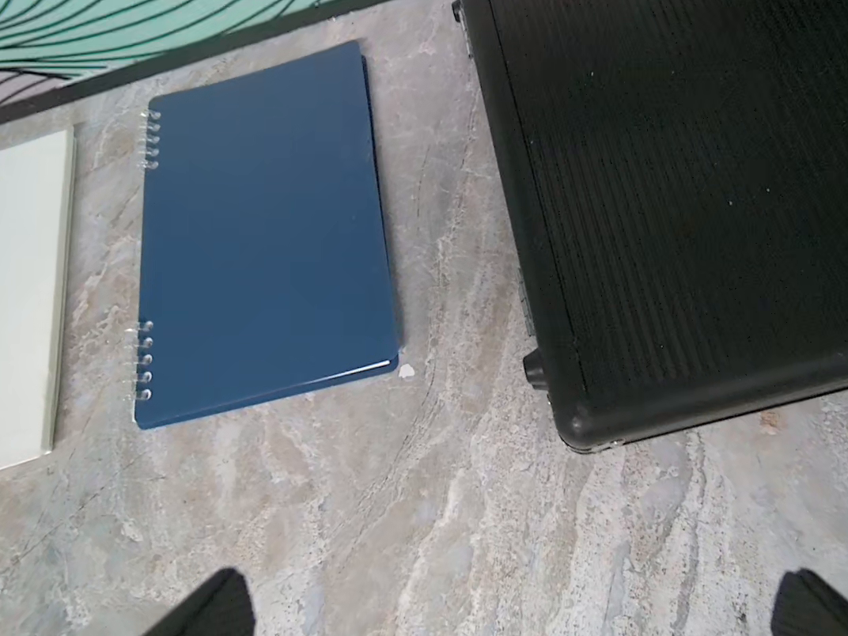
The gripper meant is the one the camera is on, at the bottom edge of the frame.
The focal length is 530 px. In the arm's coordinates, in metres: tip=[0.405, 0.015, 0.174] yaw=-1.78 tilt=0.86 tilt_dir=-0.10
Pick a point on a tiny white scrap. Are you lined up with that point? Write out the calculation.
Tiny white scrap: at (408, 370)
Going straight down, the gripper lands at: (550, 561)
Gap right in the picture ≈ -0.075 m
Gap up in the picture ≈ 0.089 m
Picture right, in the arm's axes = (cos(yaw), sin(yaw)) = (cos(-1.78), sin(-1.78)) = (-0.208, -0.978)
Picture up, in the arm's axes = (-sin(yaw), cos(yaw)) = (0.978, -0.208)
Move = gap right · picture right + gap up · picture up = -0.075 · (-0.208, -0.978) + 0.089 · (0.978, -0.208) = (0.103, 0.055) m
Goal = tip + move = (0.405, 0.015) + (0.103, 0.055) = (0.508, 0.070) m
Length of the move = √(0.103² + 0.055²) = 0.117 m
Lined up (within 0.02 m)? 0.117 ≥ 0.02, so no
